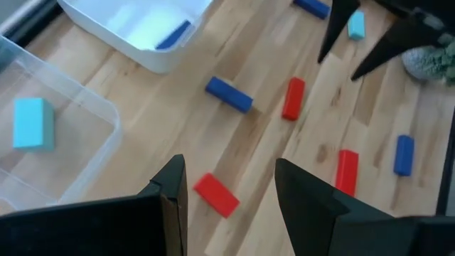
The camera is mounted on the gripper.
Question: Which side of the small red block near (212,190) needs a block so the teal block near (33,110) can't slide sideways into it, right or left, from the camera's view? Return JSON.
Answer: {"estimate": "left"}

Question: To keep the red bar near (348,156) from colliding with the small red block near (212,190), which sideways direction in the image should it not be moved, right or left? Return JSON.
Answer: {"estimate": "left"}

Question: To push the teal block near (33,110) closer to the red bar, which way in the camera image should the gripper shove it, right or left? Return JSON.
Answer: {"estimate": "right"}

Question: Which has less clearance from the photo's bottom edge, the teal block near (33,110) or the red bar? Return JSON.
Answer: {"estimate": "the red bar"}

